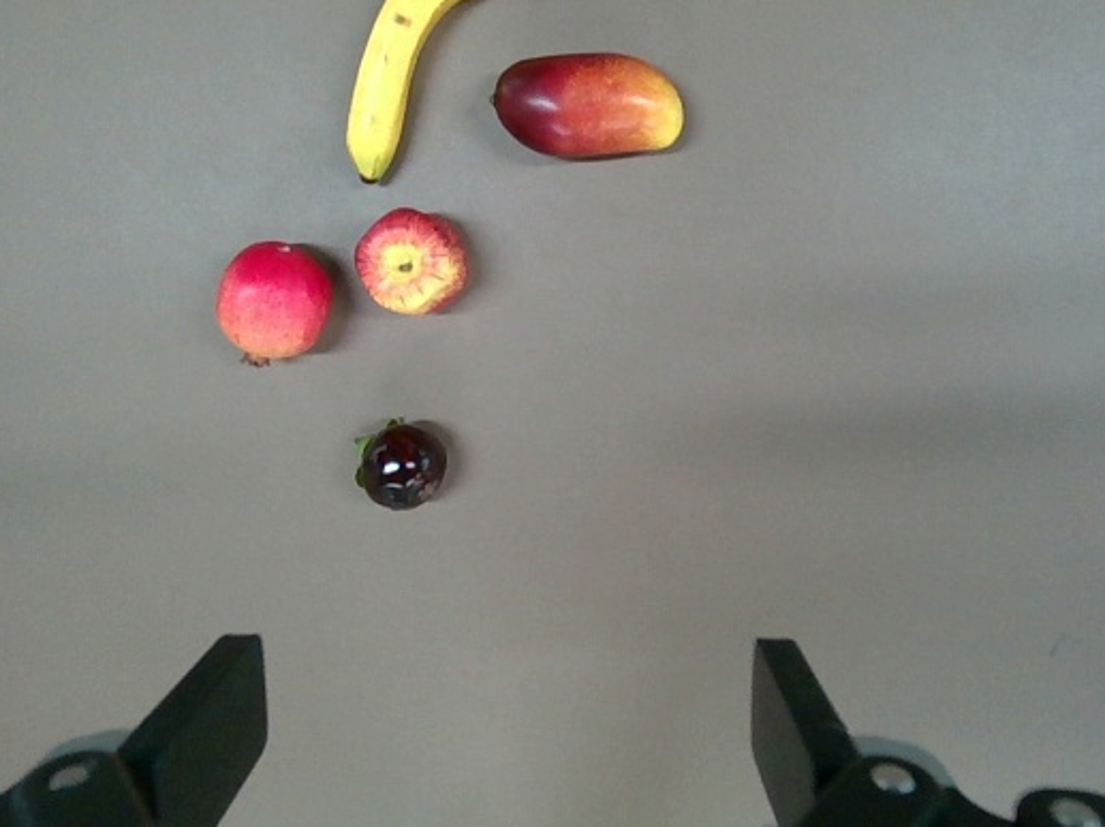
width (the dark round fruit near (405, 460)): 5.9 cm
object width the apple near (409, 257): 6.9 cm
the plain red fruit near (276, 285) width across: 7.7 cm
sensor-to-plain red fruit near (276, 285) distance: 53.8 cm
